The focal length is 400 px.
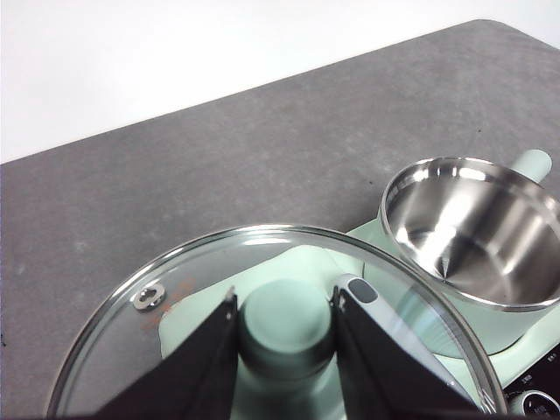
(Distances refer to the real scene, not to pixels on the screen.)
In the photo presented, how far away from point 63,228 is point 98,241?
2.01 inches

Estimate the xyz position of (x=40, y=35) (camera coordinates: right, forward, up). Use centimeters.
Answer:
(-29.9, 48.4, 21.3)

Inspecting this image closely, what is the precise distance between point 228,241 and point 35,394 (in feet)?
0.991

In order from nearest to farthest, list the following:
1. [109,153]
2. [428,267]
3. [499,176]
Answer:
[499,176] → [428,267] → [109,153]

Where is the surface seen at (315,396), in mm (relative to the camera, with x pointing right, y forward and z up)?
(9, 120, -56)

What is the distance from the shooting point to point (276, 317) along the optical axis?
0.112m

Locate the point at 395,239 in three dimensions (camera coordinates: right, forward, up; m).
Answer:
(0.083, 0.304, -0.022)

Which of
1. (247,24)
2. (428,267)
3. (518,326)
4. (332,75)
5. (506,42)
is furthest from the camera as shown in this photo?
(506,42)

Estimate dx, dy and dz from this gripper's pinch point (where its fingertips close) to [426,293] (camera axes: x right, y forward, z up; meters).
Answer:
(0.057, 0.042, -0.005)

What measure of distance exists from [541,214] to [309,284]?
1.020ft

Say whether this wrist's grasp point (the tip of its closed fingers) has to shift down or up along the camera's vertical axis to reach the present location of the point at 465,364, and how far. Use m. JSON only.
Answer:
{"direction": "down", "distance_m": 0.027}

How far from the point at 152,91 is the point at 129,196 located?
185 mm

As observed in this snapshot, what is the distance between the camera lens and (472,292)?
380 millimetres

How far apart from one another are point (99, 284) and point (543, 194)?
443 millimetres

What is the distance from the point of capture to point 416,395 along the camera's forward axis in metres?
0.070

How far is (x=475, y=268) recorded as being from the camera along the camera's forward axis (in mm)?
391

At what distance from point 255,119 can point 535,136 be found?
1.446 feet

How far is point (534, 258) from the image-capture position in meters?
0.350

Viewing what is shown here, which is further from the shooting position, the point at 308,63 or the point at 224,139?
the point at 308,63

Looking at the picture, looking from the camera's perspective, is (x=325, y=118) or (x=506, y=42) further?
(x=506, y=42)

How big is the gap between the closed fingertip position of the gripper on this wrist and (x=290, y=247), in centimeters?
6.6

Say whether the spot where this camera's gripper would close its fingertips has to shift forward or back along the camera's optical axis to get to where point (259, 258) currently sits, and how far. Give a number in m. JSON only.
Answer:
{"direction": "forward", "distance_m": 0.061}

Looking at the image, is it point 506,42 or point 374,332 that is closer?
point 374,332

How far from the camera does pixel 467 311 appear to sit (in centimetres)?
29.0

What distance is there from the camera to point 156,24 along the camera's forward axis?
0.547 metres

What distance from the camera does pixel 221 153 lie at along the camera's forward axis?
584 millimetres

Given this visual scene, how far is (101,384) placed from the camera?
142mm
